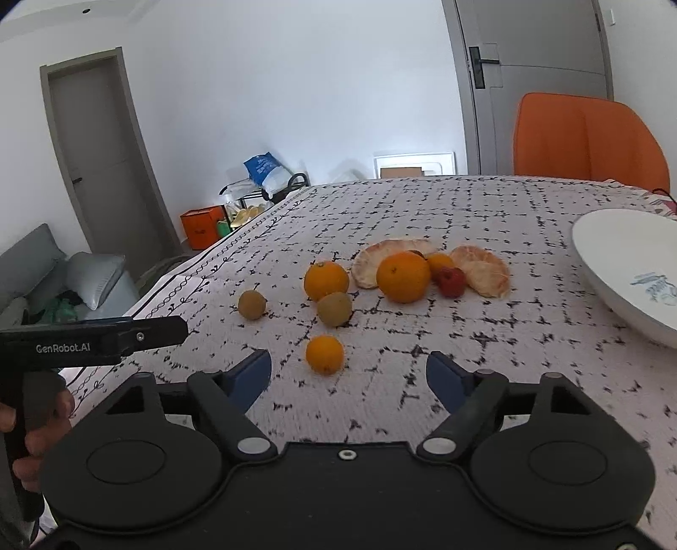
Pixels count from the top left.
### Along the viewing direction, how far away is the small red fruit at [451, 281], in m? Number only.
0.24

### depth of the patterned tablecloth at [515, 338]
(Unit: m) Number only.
0.19

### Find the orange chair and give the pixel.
[588, 140]

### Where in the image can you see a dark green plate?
not in this picture

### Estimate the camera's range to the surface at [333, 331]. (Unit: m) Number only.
0.24

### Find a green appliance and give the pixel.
green appliance not found

